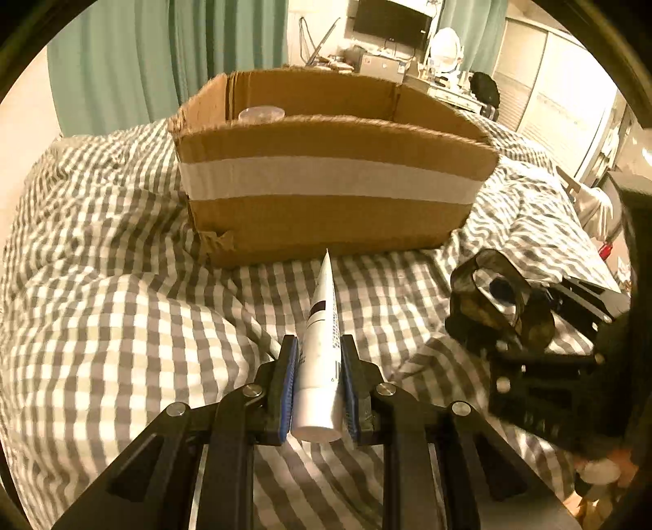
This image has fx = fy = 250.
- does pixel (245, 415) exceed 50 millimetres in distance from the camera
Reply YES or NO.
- YES
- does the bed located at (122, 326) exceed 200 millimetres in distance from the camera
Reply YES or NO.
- NO
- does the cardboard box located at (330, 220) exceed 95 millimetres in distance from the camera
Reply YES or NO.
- YES
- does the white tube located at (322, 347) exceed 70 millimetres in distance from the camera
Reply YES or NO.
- YES
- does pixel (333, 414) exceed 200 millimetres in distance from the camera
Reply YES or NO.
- NO
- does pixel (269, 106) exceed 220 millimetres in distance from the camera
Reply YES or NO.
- YES
